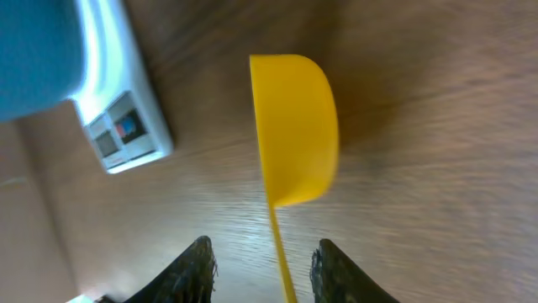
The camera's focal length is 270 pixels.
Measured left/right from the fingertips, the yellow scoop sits 1.0 cm to the right.
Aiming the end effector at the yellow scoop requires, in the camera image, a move up.
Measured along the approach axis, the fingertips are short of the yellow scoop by 2.9 cm.
